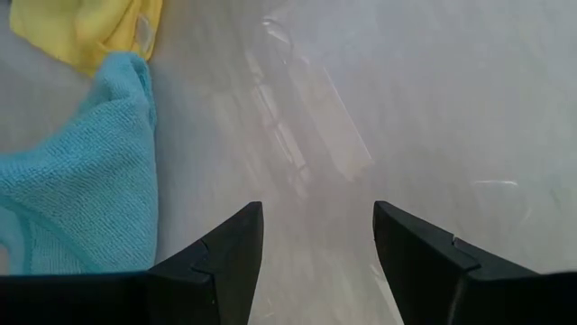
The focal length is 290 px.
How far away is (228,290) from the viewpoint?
6.7cm

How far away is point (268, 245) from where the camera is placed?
191 millimetres

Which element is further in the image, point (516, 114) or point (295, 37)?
point (295, 37)

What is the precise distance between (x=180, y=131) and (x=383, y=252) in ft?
0.562

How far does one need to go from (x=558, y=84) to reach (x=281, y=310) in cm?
20.4

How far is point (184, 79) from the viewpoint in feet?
0.706

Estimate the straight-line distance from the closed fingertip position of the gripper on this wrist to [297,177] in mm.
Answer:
80

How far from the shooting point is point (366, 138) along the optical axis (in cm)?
17.9

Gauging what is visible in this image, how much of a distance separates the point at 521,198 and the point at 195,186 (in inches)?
7.86

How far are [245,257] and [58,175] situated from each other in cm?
13.6

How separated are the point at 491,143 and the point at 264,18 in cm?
16.3

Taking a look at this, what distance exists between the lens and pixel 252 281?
0.090 meters

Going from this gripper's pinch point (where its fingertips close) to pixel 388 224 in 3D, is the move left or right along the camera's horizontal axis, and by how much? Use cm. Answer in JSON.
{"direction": "right", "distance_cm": 1.9}

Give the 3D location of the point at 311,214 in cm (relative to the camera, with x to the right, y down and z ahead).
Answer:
(1.1, 3.2, 18.5)

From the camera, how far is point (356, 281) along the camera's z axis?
17.5 cm

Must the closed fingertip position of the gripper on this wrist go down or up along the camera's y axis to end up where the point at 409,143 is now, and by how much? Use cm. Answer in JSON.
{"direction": "up", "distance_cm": 3.0}

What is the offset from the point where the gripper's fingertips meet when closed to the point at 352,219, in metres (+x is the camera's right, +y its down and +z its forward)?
(0.025, 0.015, 0.069)

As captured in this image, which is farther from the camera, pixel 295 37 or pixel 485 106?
pixel 295 37

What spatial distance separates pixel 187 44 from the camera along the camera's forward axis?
21.6 cm

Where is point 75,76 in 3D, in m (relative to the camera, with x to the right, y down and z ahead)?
(-0.185, -0.074, 0.245)

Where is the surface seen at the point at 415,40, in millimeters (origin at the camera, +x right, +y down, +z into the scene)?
(73, -74, 174)

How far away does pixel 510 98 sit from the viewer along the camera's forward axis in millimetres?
160

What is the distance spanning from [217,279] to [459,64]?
0.572ft

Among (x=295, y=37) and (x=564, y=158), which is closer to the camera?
(x=564, y=158)

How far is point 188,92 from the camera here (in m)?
0.213
